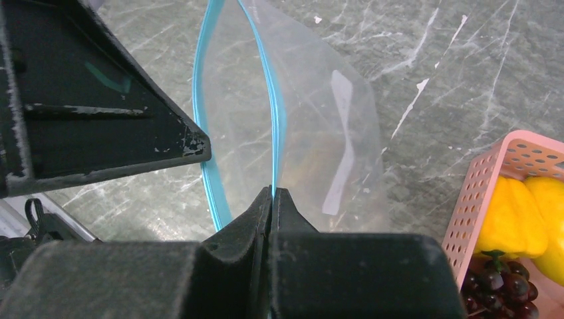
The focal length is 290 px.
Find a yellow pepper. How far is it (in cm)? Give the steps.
Position in the image: (513, 236)
Edge pixels: (487, 213), (544, 231)
Size in pixels = √((544 − 487)² + (231 − 213)²) = 60 px
Actual size ≈ 5.7 cm
Depth = focal length × actual size / size in pixels = 290 × 5.7 / 60 = 27.6 cm
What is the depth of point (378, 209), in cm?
36.3
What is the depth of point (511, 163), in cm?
33.1
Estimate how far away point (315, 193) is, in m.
0.374
